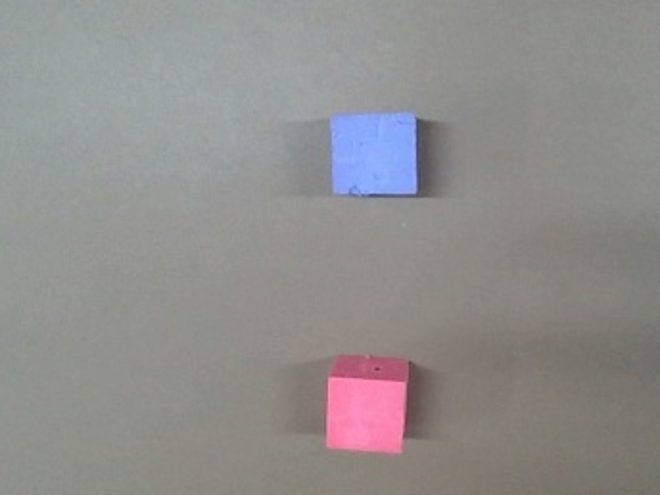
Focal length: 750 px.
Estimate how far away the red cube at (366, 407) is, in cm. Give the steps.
Real span ≈ 7.5 cm
Opposite edges: (364, 452), (370, 358)
Apparent span = √((370 − 364)² + (452 − 358)²) = 94 px
Distance = focal length × real span ÷ apparent span = 750 × 7.5 ÷ 94 = 59.8 cm
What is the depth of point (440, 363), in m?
0.629
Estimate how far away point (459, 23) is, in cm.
58.3
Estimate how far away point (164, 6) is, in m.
0.591
